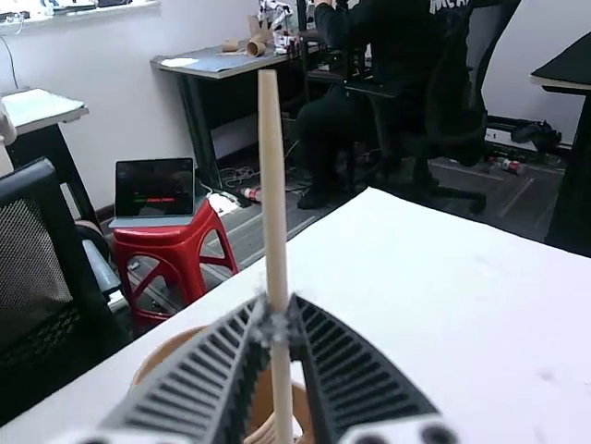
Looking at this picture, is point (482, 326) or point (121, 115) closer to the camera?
point (482, 326)

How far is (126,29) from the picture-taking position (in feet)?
6.016

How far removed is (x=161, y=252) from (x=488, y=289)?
83.6cm

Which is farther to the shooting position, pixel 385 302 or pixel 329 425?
pixel 385 302

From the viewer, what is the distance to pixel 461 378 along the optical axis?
1.209 ft

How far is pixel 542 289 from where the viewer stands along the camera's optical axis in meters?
0.450

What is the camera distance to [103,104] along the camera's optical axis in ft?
6.062

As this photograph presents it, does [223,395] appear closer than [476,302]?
Yes

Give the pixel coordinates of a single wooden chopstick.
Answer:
(268, 184)

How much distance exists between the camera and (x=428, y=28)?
1.349 m

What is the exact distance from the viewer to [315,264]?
0.504 m

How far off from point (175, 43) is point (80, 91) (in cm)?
50.9

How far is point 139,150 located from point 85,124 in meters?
0.278

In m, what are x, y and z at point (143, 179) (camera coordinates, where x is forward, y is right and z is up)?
(1.141, -0.392, 0.103)

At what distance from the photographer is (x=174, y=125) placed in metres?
2.119

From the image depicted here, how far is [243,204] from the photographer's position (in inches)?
78.30

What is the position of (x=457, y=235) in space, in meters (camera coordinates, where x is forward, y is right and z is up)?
(0.527, 0.213, -0.022)

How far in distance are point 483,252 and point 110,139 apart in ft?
5.911
